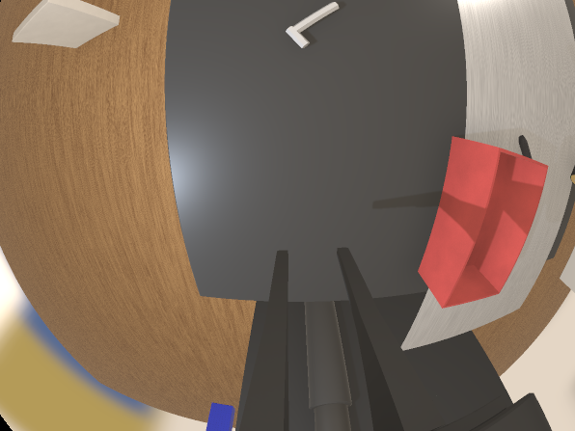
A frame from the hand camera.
**Question:** What's the straight-line gap from fingertip to pixel (290, 58)? I need it in cm. A rough figure will do.
**Answer:** roughly 13 centimetres

**Question:** What's the distance from my viewpoint to pixel (469, 117)? I need it in cm. A rough figure will do.
**Answer:** Somewhere near 14 centimetres.

**Question:** Does the hex key lie closer than 7 centimetres to the tips of the claw? True or false?
**Answer:** false

**Question:** Please say whether the plug lies to the right of the robot's hand. True or false?
**Answer:** true

**Question:** How far must the end effector travel sideways and vertically to aim directly at the bin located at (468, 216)? I need it in cm. A rough figure will do.
**Answer:** Move 12 centimetres right and 2 centimetres up to align with the bin.

**Question:** Gripper needs to go left or right to reach pixel (469, 117)?
**Answer:** I'd say right.

